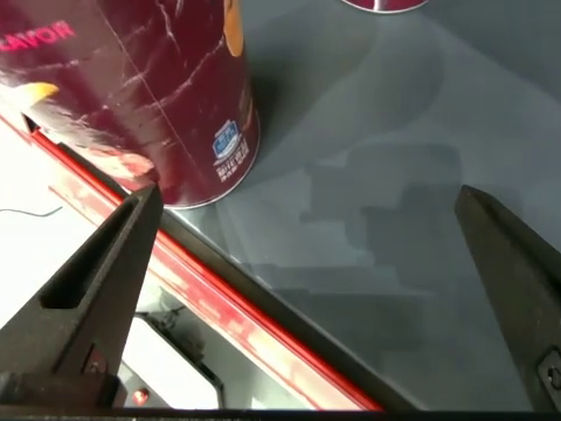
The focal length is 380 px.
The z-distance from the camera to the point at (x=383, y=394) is 15.2 cm.
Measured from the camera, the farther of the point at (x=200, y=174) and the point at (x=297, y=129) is the point at (x=297, y=129).
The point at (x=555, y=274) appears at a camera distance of 8.9 cm.
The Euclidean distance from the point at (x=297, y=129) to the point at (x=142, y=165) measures 8.1 cm.
